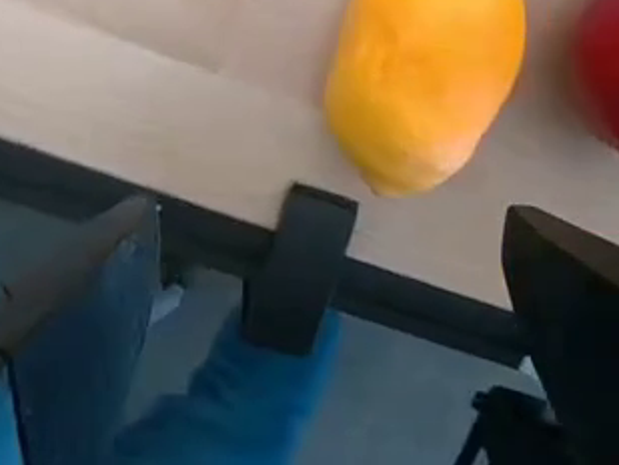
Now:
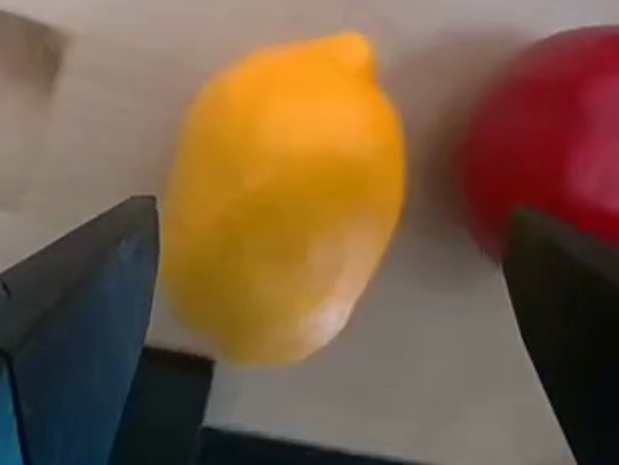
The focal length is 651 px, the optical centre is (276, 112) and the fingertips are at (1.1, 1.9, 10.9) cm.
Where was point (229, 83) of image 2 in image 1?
out of view
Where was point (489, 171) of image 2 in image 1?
[597, 48]
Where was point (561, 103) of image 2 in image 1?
out of view
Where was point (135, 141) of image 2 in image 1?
[306, 21]
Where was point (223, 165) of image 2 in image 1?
[382, 27]
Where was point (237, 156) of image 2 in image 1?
[393, 20]
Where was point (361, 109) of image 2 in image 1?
out of view
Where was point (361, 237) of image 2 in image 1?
[490, 88]
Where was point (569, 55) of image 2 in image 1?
out of view
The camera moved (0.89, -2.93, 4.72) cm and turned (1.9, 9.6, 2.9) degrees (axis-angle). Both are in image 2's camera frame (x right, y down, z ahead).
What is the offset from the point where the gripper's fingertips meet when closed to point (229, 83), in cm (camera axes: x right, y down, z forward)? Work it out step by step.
Match in image 1: out of view, so can't triangulate
Estimated depth ≈ 14.2 cm
Right of the camera = (x − centre x) × depth / focal length = (229 − 276) × 14.2 / 651 = -1.0 cm
Down from the camera = (y − centre y) × depth / focal length = (83 − 112) × 14.2 / 651 = -0.6 cm
From the fingertips = (right, down, depth) − fingertips = (-1.0, -0.6, 14.2) − (1.1, 1.9, 10.9) = (-2.1, -2.5, 3.3) cm
Would closing now pinch that exact spot? no
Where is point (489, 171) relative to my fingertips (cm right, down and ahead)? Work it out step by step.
Match in image 1: (597, 48)
Lens distortion: small
With the camera's turn undone = (597, 48) rotated by (-1.9, -9.6, -2.9) degrees = (467, 61)
Parallax in y = 61 − 171 = -110 px
Pixels from centre = 61 − 112 = -51 px
Depth = (focal length × move down − pixels from centre × move ahead) / parallax = (651 × (-2.93) − (-51) × 4.72) / (-110) = (-1907.43 − (-240.72)) / (-110) = -1666.71 / (-110) = 15.2 cm
Right of the camera = (x − centre x) × depth / focal length = (489 − 276) × 15.2 / 651 = 5.0 cm
Down from the camera = (y − centre y) × depth / focal length = (171 − 112) × 15.2 / 651 = 1.4 cm
From the fingertips = (right, down, depth) − fingertips = (5.0, 1.4, 15.2) − (1.1, 1.9, 10.9) = (3.9, -0.5, 4.3) cm
Would closing now pinch that exact spot? no
